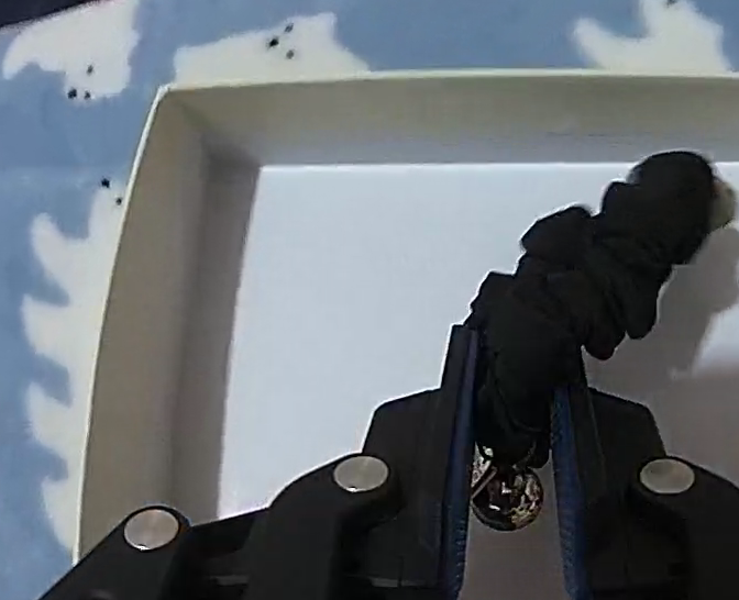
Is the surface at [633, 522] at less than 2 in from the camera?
No.
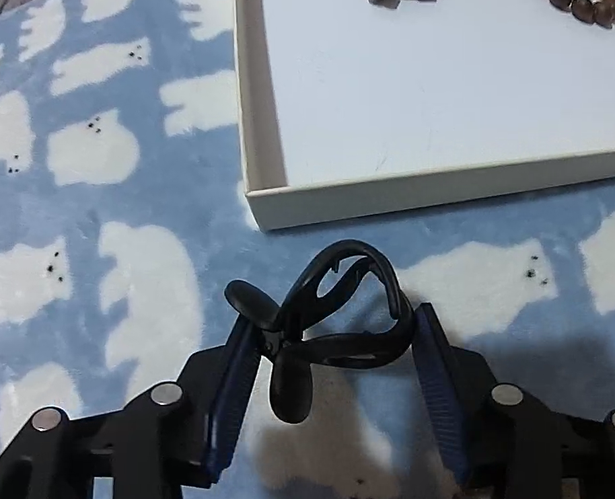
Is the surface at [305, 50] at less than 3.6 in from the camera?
No.
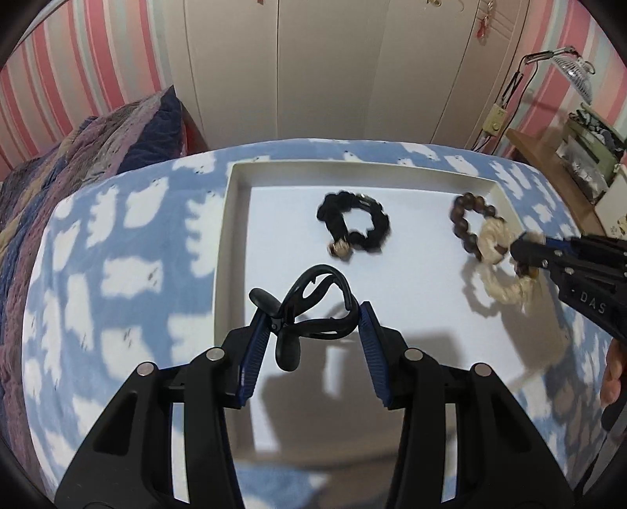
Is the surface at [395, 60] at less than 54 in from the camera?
Yes.
